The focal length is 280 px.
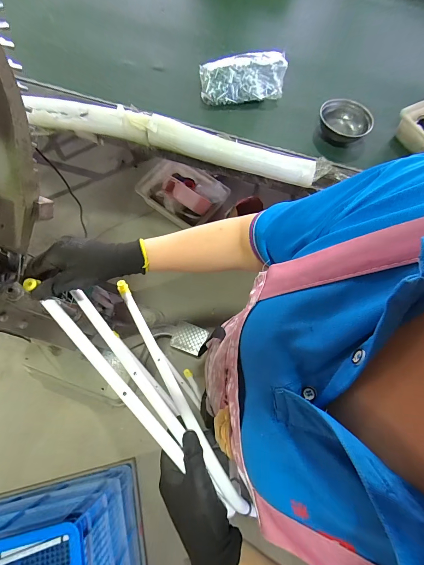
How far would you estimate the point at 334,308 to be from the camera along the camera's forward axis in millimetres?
220

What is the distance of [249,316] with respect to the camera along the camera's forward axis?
273mm

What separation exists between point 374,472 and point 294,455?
64mm

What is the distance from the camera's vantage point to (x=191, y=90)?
91.7cm

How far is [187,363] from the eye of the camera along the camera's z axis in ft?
4.617

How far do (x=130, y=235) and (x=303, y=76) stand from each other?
1163mm

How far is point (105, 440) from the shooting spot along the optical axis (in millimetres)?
1275

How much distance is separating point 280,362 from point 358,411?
0.063 metres

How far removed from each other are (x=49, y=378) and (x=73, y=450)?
346 mm

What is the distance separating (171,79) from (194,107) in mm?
146

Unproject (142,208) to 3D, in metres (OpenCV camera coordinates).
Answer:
(-0.463, -0.496, 1.865)

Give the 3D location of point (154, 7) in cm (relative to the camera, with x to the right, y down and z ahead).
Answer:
(-25.3, -121.7, 123.2)

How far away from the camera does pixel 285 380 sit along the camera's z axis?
22.5cm

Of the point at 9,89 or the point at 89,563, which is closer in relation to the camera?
the point at 9,89

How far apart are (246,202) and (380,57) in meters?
0.764

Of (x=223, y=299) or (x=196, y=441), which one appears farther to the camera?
(x=223, y=299)

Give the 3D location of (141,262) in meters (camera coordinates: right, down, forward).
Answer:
(-0.099, -0.028, 0.389)

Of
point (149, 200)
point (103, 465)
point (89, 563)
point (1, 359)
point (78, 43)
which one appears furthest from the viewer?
point (149, 200)

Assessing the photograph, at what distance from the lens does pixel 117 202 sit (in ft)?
5.876

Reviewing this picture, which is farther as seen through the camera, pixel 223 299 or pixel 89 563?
pixel 223 299

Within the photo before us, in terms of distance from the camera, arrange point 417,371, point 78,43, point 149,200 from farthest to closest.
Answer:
1. point 149,200
2. point 78,43
3. point 417,371

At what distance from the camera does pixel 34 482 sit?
1210mm

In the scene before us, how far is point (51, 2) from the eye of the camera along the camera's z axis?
899mm
